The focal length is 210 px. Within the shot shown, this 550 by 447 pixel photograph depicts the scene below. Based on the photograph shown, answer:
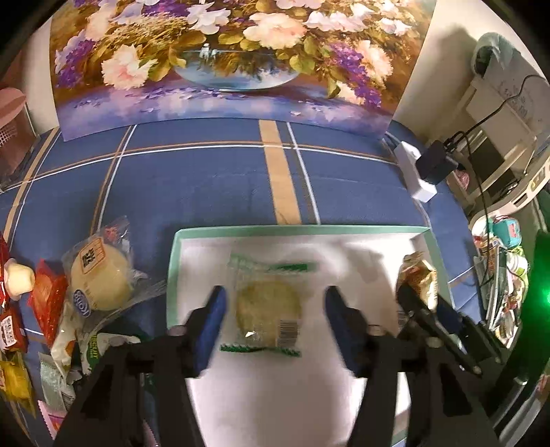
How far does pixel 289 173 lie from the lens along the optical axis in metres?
0.247

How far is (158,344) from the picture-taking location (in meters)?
0.064

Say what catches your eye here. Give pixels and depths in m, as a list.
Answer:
- blue checked cloth (213, 186): 0.216 m
- tray (299, 229): 0.184 m
- green-edged cookie packet (268, 308): 0.149 m

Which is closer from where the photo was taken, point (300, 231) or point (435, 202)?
point (300, 231)

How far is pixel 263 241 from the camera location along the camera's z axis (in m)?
0.186

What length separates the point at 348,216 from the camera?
23.8 cm

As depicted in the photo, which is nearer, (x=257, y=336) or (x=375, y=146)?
(x=257, y=336)

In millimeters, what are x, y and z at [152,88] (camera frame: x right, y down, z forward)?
(-168, -204, 203)

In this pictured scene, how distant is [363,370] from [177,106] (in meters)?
0.340

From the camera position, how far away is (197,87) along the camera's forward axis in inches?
8.84

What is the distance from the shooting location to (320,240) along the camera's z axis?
0.664 feet

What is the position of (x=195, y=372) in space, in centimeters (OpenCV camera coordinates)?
(-2.9, 4.9, 6.1)

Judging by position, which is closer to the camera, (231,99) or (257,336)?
(257,336)

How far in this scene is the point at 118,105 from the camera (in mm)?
202

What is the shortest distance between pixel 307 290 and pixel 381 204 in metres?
0.167

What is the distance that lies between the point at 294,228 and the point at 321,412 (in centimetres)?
17.1

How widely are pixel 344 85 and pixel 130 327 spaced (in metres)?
0.402

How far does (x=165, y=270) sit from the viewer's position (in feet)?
0.549
